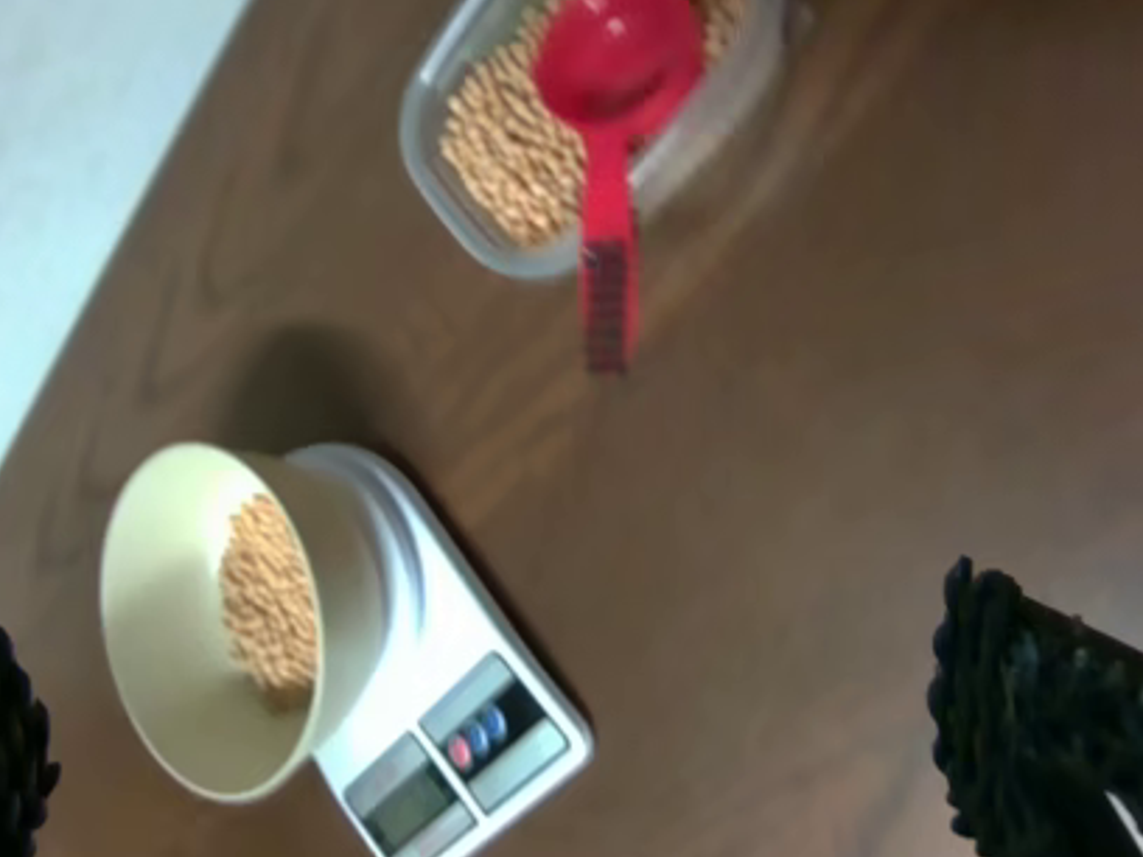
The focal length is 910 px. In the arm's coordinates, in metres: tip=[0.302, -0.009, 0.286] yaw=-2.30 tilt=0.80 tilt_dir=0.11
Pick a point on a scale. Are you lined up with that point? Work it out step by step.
Scale: at (460, 743)
Going straight down, the gripper lands at: (961, 509)
Gap right in the image ≈ -0.219 m
Gap up in the image ≈ -0.124 m
Image right, in the arm's axes = (cos(yaw), sin(yaw)) = (cos(-2.30), sin(-2.30)) = (-0.666, -0.746)
Image up, in the arm's axes = (-sin(yaw), cos(yaw)) = (0.746, -0.666)
Move = gap right · image right + gap up · image up = -0.219 · (-0.666, -0.746) + (-0.124) · (0.746, -0.666) = (0.053, 0.246) m
Target = tip + move = (0.302, -0.009) + (0.053, 0.246) = (0.355, 0.237) m
Length of the move = √(0.053² + 0.246²) = 0.252 m
Lined up (within 0.02 m)? 0.252 ≥ 0.02, so no
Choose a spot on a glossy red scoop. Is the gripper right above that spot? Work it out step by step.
Glossy red scoop: at (617, 65)
Going straight down, the gripper lands at: (961, 509)
Gap right in the image ≈ -0.104 m
Gap up in the image ≈ 0.170 m
Image right, in the arm's axes = (cos(yaw), sin(yaw)) = (cos(-2.30), sin(-2.30)) = (-0.666, -0.746)
Image up, in the arm's axes = (-sin(yaw), cos(yaw)) = (0.746, -0.666)
Move = gap right · image right + gap up · image up = -0.104 · (-0.666, -0.746) + 0.170 · (0.746, -0.666) = (0.196, -0.036) m
Target = tip + move = (0.302, -0.009) + (0.196, -0.036) = (0.498, -0.045) m
Length of the move = √(0.196² + (-0.036)²) = 0.199 m
Lined up (within 0.02 m)? 0.199 ≥ 0.02, so no
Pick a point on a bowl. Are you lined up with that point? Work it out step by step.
Bowl: at (231, 746)
Going straight down, the gripper lands at: (961, 509)
Gap right in the image ≈ -0.320 m
Gap up in the image ≈ -0.132 m
Image right, in the arm's axes = (cos(yaw), sin(yaw)) = (cos(-2.30), sin(-2.30)) = (-0.666, -0.746)
Image up, in the arm's axes = (-sin(yaw), cos(yaw)) = (0.746, -0.666)
Move = gap right · image right + gap up · image up = -0.320 · (-0.666, -0.746) + (-0.132) · (0.746, -0.666) = (0.115, 0.327) m
Target = tip + move = (0.302, -0.009) + (0.115, 0.327) = (0.417, 0.318) m
Length of the move = √(0.115² + 0.327²) = 0.347 m
Lined up (within 0.02 m)? 0.347 ≥ 0.02, so no
